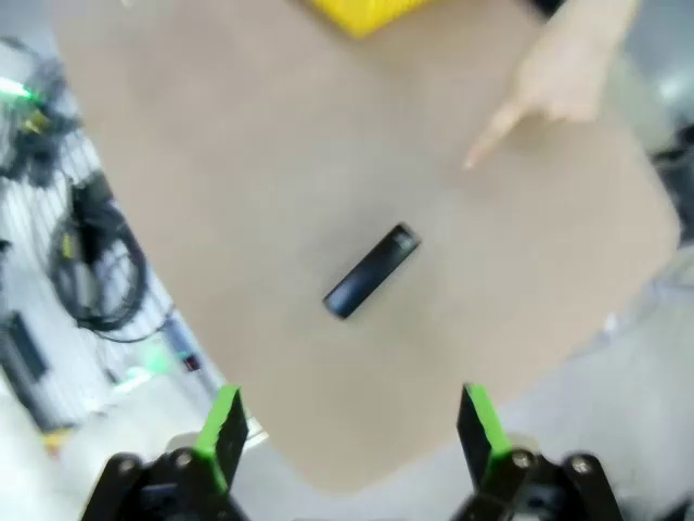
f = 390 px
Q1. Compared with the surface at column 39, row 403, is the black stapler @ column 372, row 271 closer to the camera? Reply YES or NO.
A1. YES

